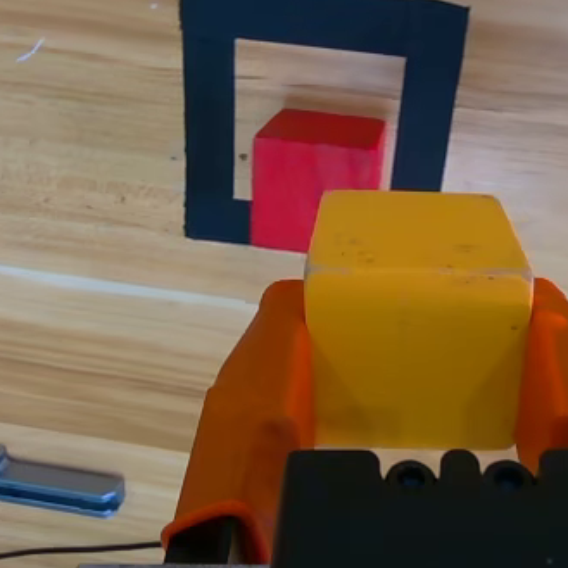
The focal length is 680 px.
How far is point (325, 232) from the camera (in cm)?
13.1
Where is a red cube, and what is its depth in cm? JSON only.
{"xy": [308, 154], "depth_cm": 21.9}
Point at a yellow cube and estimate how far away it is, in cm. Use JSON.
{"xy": [420, 280], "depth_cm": 12.0}
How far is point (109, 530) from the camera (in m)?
0.369
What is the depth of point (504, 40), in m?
0.236
